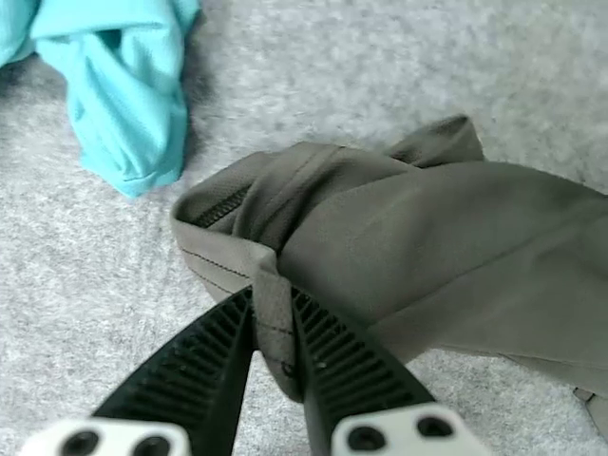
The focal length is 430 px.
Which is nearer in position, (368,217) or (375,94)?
(368,217)

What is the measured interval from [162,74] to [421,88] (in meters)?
0.115

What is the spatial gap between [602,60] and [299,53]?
0.139 meters

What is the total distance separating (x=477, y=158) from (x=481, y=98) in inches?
1.09

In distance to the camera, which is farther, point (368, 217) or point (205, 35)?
point (205, 35)

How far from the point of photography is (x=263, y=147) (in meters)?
0.208

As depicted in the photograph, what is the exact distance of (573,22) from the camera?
0.193 metres

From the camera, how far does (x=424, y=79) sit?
20.0 cm

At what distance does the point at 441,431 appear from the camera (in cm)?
7.6

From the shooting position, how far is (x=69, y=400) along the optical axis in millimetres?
252

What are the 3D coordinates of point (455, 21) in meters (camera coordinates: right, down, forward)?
(0.072, -0.089, 0.193)

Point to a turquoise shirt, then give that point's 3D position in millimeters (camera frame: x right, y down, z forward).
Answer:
(123,85), at (-63, -51, 163)

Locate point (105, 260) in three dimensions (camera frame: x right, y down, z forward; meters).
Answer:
(-0.097, 0.020, 0.225)

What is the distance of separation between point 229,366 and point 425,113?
156 mm

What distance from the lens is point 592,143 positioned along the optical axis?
20.9cm

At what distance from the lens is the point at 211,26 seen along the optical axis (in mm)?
192

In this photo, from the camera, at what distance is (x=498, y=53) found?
0.646 ft

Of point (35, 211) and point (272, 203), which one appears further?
point (35, 211)
